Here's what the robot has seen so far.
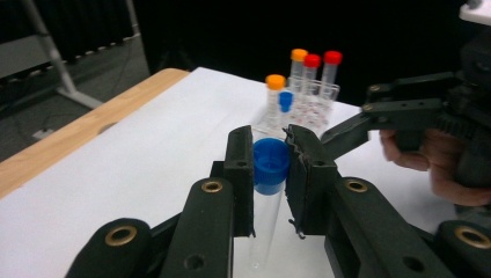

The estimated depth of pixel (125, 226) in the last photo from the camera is 5.8 centimeters.
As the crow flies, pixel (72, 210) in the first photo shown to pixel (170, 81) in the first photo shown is 35.4 centimeters.
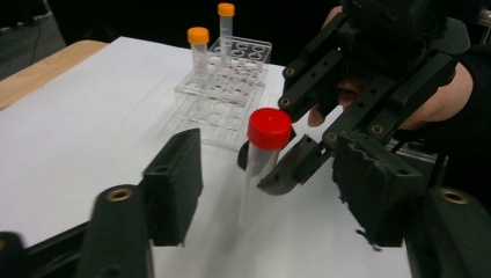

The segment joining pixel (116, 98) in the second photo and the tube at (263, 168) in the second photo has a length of 31.3 centimeters.
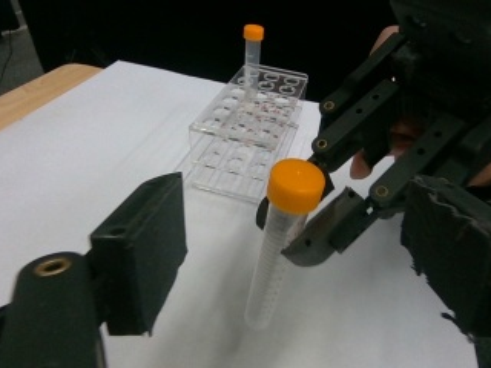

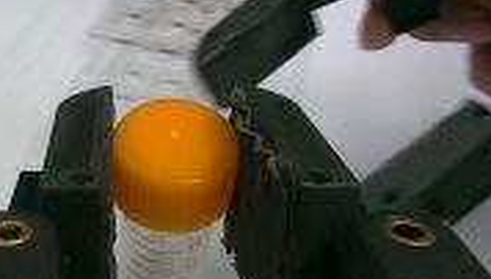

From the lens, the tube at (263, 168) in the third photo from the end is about 13.5 centimeters away.
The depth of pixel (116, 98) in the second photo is 36.5 centimeters.
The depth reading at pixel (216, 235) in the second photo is 22.9 centimeters.
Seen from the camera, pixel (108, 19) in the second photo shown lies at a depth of 125.5 centimeters.
